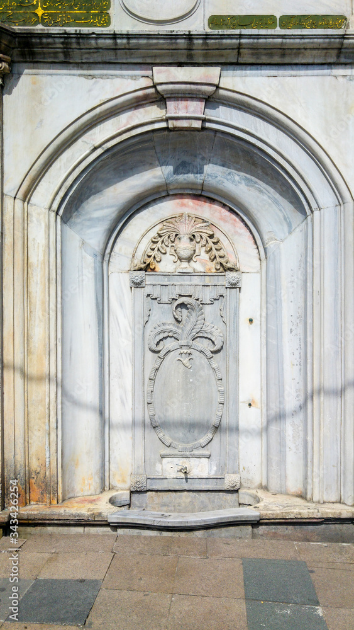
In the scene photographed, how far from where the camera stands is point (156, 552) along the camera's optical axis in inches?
167

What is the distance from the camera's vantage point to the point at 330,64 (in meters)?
4.65

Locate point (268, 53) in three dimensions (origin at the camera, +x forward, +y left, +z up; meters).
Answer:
(4.58, -0.84, 2.38)

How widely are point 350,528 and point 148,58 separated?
15.2 feet

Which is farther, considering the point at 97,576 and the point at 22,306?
the point at 22,306

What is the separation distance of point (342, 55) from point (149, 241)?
2503mm

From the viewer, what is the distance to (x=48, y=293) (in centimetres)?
470

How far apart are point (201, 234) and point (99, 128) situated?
1456 mm

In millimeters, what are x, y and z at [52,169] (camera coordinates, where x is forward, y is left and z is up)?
(4715, 1166, 1363)

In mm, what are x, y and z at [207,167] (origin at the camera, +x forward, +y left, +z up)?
(5133, -314, 1503)

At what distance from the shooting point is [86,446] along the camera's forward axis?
5.07m

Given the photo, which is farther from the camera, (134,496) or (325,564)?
(134,496)

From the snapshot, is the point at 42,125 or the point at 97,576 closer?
the point at 97,576

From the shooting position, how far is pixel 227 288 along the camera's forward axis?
5.29 meters

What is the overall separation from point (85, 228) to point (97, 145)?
0.83m

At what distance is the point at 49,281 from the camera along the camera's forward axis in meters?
4.70

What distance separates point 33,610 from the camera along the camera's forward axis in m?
3.47

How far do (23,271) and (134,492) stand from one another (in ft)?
8.25

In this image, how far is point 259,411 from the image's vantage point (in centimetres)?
526

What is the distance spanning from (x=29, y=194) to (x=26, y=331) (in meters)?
1.27

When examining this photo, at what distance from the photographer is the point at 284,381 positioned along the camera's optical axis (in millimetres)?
5078
